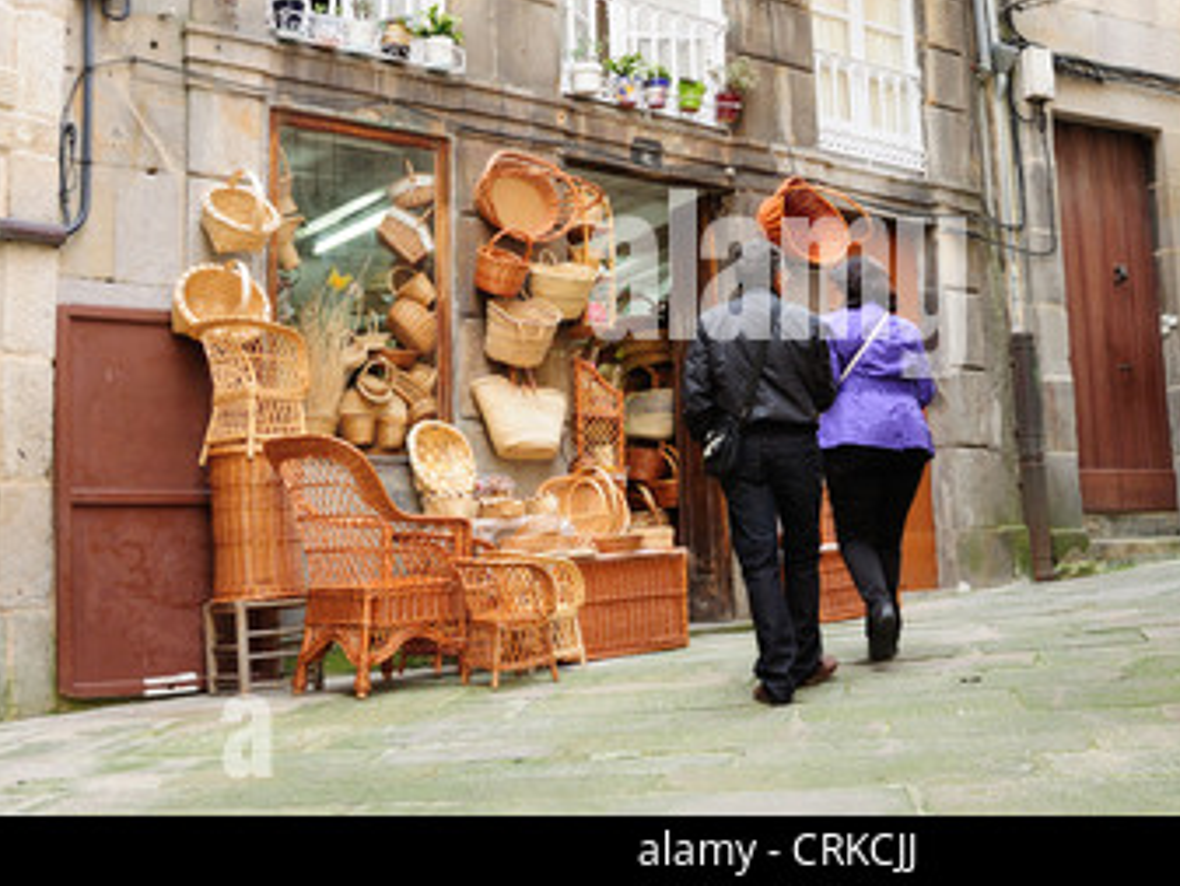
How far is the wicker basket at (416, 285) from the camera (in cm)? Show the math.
Opposite edges: (390, 280), (437, 292)
Real size ≈ 28.8 cm
Size in the image = √((437 − 390)² + (292 − 280)²) = 49 px
Focal length ≈ 1440 px
Depth = focal length × real size / size in the image = 1440 × 28.8 / 49 = 846.4 cm
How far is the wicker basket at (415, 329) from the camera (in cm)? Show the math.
Opposite edges: (412, 299), (412, 351)
Real size ≈ 29.9 cm
Size in the image = 351 − 299 = 52 px
Depth = focal length × real size / size in the image = 1440 × 29.9 / 52 = 828.0 cm
